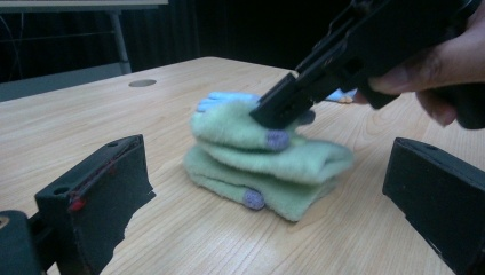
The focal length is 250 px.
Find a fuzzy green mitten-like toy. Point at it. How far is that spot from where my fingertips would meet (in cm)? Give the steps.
Where the fingertips would meet: pixel (264, 152), depth ~ 11.2 cm
Fuzzy green mitten-like toy: pixel (270, 169), depth ~ 16.1 cm
Ahead = object depth - fingertip depth = 16.1 - 11.2 = 4.9 cm
Right of the fingertips ~ 0.8 cm
Down from the fingertips ~ 1.4 cm
Distance = sqrt(ahead**2 + right**2 + down**2) = sqrt(4.9**2 + 0.8**2 + 1.4**2) = 5.2 cm
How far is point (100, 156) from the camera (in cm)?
7.8
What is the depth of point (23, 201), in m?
0.189
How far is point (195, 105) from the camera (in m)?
0.354
